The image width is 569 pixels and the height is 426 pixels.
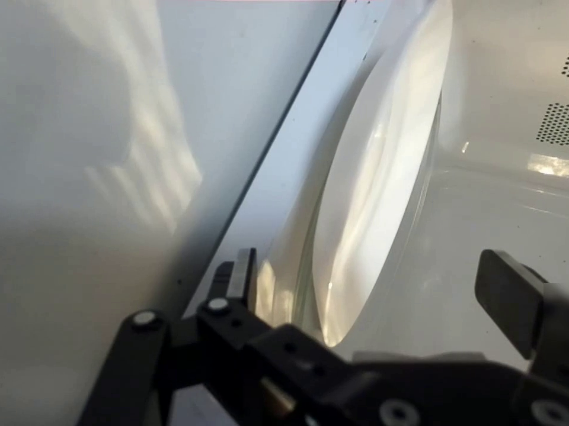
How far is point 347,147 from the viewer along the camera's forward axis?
0.693 feet

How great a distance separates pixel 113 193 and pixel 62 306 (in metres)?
0.05

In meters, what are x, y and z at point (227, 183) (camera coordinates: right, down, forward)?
(-0.031, -0.016, 0.220)

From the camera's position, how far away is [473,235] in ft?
1.41

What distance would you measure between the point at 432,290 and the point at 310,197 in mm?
273

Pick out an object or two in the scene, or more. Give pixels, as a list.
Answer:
- white dish (379,178)

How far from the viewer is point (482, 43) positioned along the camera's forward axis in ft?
1.00

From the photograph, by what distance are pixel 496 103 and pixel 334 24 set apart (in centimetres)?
19.7

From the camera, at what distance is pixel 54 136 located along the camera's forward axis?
132 mm

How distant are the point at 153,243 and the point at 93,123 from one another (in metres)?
0.06

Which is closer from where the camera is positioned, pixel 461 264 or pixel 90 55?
pixel 90 55

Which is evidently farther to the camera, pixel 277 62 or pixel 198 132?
pixel 277 62

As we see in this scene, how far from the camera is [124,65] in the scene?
0.482 ft

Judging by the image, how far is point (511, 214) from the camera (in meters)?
0.42

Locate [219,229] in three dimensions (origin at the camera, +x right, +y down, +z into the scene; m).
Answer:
(-0.036, 0.009, 0.224)

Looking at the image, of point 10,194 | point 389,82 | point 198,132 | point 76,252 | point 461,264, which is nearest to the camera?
point 10,194

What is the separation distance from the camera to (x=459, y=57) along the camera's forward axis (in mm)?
324

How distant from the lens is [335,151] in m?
0.21
